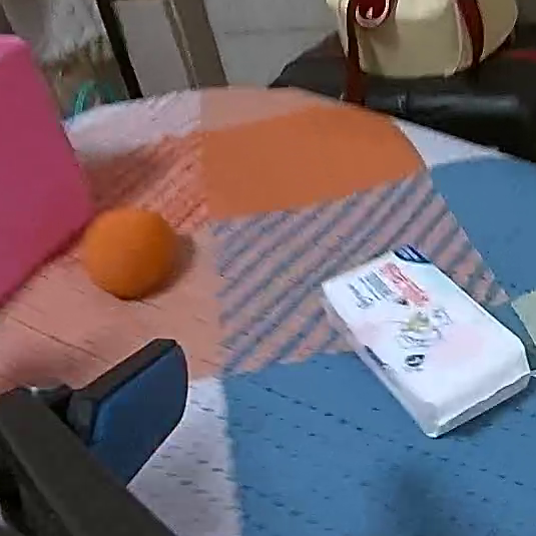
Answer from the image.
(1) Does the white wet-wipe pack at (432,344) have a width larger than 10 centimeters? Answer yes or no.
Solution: no
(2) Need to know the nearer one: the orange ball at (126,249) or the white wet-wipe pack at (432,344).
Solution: white wet-wipe pack
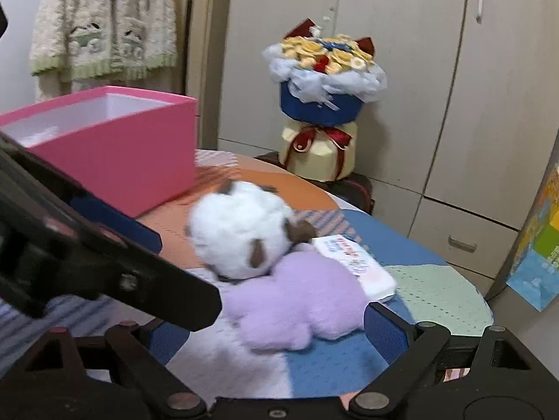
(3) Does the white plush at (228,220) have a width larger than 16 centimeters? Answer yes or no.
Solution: no
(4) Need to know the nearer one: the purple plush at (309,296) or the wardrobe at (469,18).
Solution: purple plush
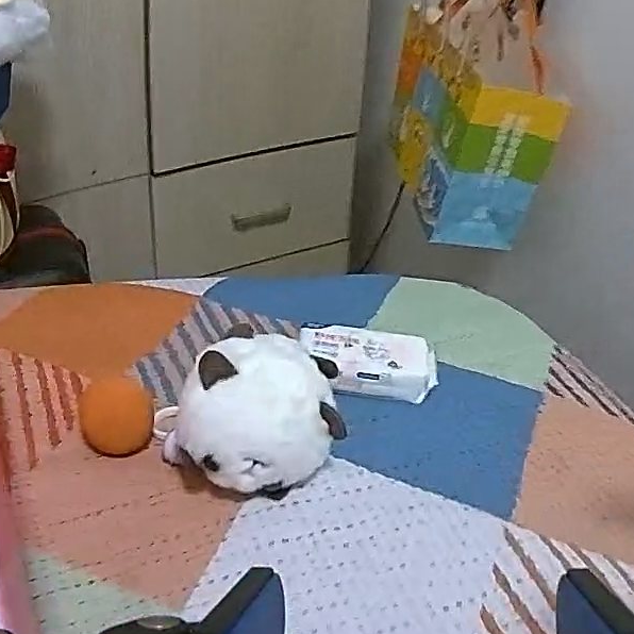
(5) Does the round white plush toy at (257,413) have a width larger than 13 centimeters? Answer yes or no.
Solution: no
